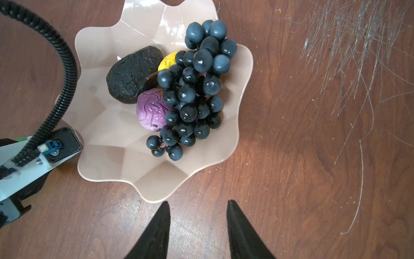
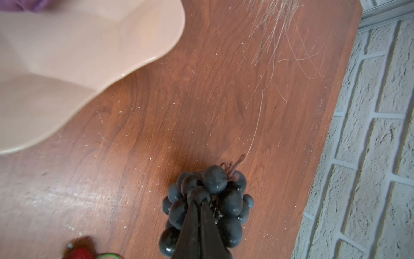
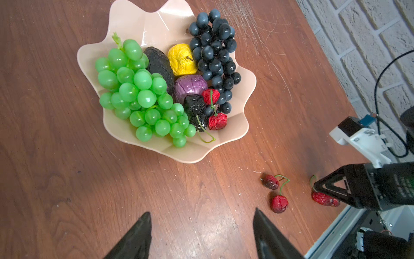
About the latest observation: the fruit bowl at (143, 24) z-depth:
9 inches
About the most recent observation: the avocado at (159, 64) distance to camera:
8 inches
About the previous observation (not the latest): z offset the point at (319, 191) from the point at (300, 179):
2 inches
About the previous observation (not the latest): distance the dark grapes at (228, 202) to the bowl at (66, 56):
6 inches
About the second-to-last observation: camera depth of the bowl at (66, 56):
4 inches
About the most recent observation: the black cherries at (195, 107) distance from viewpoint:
8 inches
